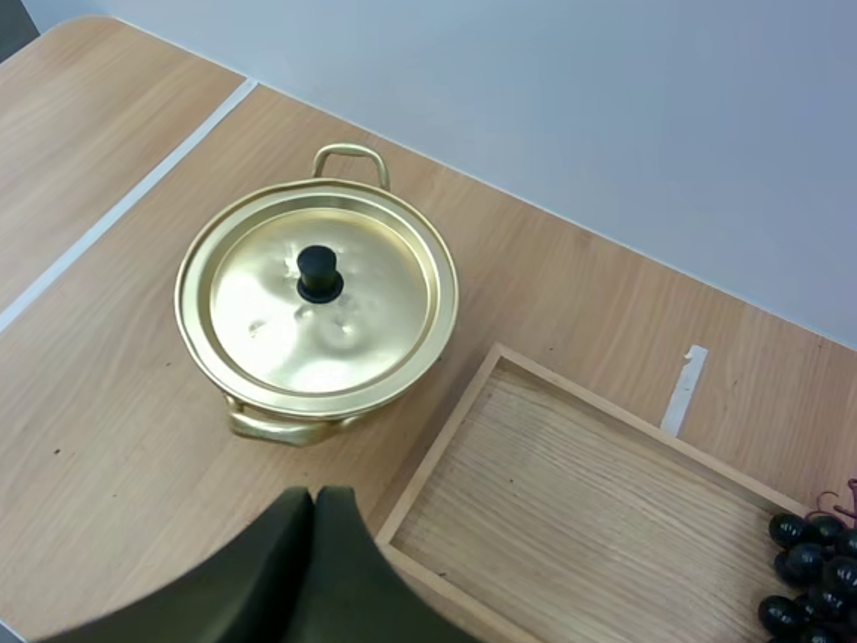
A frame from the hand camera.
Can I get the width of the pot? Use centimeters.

16.8 cm

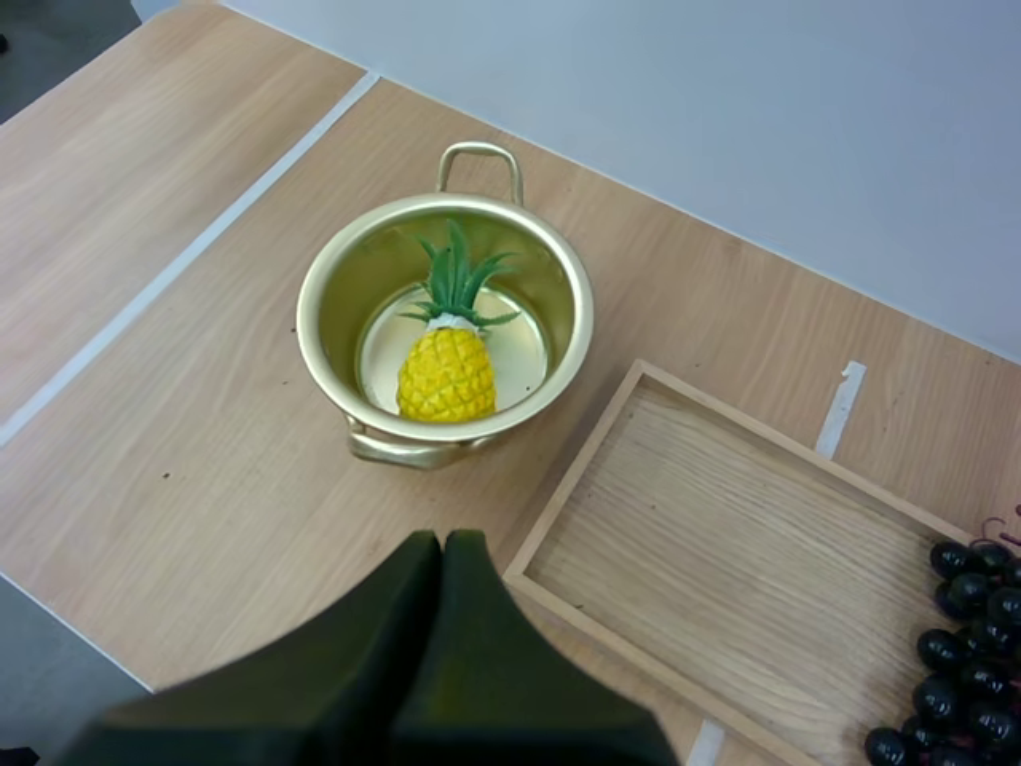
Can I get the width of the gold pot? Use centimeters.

16.4 cm

